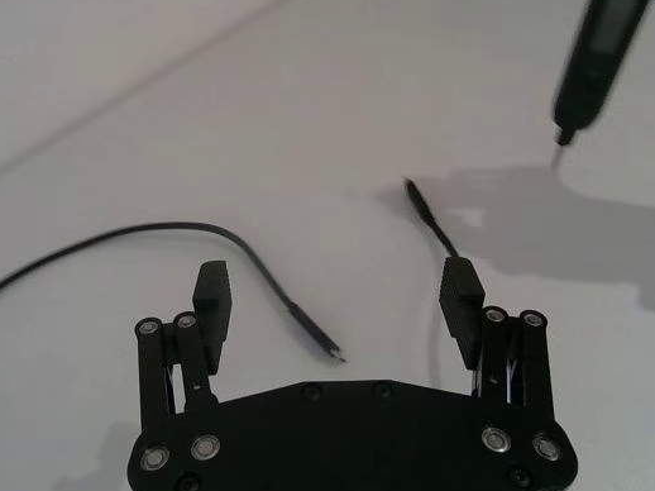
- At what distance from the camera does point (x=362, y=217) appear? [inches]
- Approximately 14.3 in.
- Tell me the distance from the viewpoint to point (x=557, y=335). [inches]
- I'd estimate 11.2 in.
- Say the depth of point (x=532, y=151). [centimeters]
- The depth is 41.1 cm.
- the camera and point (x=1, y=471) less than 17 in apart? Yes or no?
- Yes
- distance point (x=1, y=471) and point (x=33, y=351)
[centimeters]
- Roughly 6.6 cm.
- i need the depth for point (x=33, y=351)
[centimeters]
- The depth is 28.1 cm.
